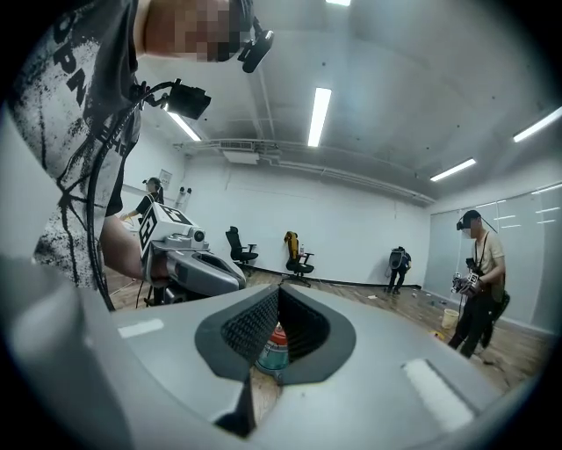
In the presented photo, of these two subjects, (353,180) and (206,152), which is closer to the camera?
(353,180)

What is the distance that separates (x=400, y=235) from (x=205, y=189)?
6.263m

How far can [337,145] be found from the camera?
3.249 m

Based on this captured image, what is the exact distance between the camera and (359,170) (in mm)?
3411

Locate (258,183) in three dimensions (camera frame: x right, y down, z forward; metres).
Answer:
(-0.677, -1.020, 3.743)

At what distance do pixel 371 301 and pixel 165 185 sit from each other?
6.312 metres

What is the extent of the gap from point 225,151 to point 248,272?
10.414ft

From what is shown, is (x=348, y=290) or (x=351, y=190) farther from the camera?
(x=351, y=190)

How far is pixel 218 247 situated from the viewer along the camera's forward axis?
362.4 cm

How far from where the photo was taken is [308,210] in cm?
354.3

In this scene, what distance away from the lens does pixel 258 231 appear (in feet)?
11.736

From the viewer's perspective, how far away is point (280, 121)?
2704 millimetres

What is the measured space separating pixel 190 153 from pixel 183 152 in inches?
9.79

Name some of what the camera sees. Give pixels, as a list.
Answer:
- vacuum cleaner (274, 347)

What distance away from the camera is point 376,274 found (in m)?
3.189

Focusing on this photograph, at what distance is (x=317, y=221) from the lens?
137.46 inches

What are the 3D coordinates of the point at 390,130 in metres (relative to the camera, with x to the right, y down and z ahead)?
(2.512, -2.038, 2.218)

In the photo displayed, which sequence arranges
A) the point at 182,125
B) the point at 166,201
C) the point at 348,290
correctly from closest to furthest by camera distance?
the point at 182,125, the point at 348,290, the point at 166,201
